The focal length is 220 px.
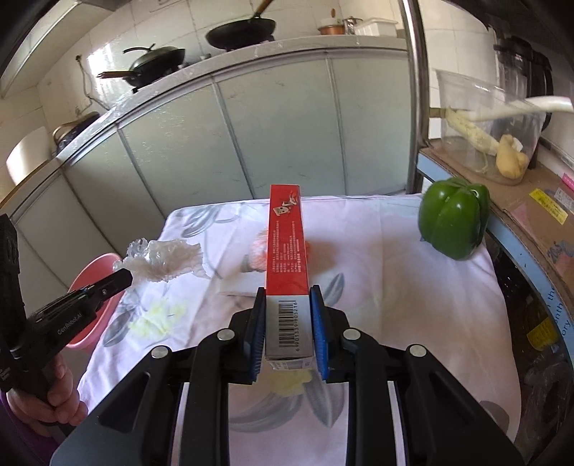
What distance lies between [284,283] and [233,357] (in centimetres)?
5.5

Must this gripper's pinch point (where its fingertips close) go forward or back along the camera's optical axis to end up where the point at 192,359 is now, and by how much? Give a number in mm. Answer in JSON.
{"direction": "back", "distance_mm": 64}

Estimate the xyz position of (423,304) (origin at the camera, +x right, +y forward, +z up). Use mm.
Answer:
(137, 185, -68)

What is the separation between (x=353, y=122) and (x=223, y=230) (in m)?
0.70

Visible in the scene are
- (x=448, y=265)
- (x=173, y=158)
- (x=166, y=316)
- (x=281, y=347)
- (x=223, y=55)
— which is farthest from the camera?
(x=173, y=158)

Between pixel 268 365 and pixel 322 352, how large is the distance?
0.444 feet

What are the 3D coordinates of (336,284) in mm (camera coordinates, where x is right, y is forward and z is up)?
(52, 230, -51)

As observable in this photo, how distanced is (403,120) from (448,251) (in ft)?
2.74

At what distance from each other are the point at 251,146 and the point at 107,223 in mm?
763

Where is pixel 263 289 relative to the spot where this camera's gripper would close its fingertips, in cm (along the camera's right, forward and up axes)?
(-1.4, -1.3, 0.8)

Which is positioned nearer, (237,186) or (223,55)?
(223,55)

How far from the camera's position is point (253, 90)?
613 mm

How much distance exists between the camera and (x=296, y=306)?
0.11 meters

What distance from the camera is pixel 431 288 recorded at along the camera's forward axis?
193 millimetres

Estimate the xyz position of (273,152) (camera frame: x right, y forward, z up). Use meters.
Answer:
(-0.052, 0.781, 0.314)

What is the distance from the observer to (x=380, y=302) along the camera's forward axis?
201 millimetres

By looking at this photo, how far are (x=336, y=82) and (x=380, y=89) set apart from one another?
19.2 centimetres

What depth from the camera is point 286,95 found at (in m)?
0.65

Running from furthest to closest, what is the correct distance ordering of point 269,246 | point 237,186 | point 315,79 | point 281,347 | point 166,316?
point 237,186
point 315,79
point 166,316
point 269,246
point 281,347

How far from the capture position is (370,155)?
862mm

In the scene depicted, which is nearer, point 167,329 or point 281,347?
point 281,347

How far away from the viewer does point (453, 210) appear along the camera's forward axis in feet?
0.57

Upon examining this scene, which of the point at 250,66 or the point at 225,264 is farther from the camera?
the point at 250,66

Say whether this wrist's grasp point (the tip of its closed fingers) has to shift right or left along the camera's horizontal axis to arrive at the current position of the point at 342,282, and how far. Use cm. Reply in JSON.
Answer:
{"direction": "right", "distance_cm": 5.8}

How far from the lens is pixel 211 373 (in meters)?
0.06

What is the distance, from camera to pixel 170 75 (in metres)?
0.49

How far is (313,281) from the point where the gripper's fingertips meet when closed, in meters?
0.11
